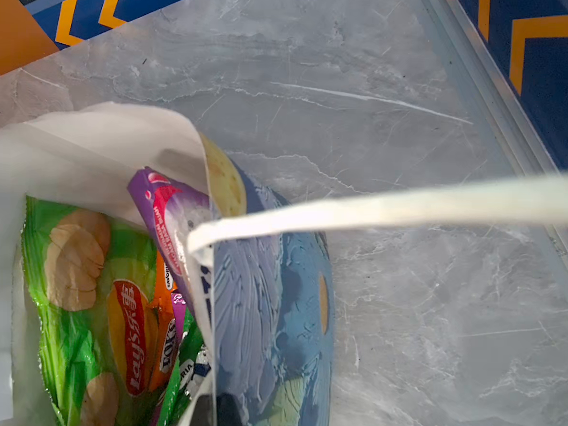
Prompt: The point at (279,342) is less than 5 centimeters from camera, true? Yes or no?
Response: no

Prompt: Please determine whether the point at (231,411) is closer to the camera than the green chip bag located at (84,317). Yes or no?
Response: yes

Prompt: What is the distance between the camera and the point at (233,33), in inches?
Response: 18.6 inches

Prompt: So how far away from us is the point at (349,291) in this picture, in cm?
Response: 35.6 centimeters

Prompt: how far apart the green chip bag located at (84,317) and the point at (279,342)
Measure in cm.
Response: 13.4 centimeters

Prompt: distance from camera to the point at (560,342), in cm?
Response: 33.9 centimeters

